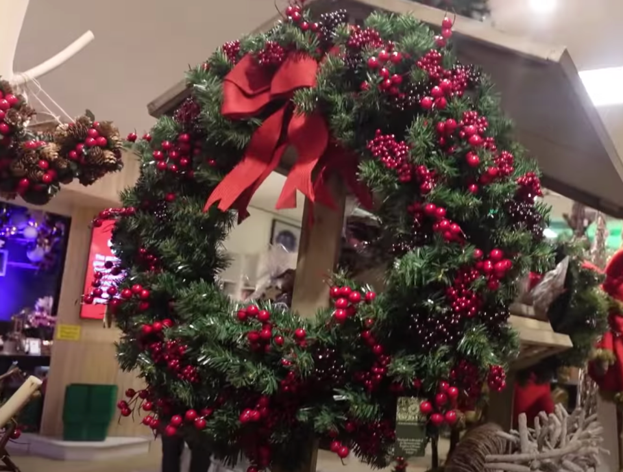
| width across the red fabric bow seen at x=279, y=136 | 0.19 m |
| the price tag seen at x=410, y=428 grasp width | 0.04 m |
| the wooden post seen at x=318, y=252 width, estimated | 0.06 m |
